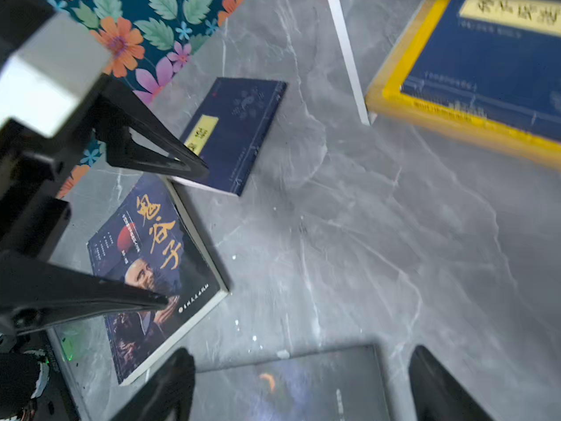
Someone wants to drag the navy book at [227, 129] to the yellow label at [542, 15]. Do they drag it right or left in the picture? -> right
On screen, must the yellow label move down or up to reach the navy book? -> down
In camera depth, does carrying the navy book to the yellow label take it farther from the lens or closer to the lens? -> closer
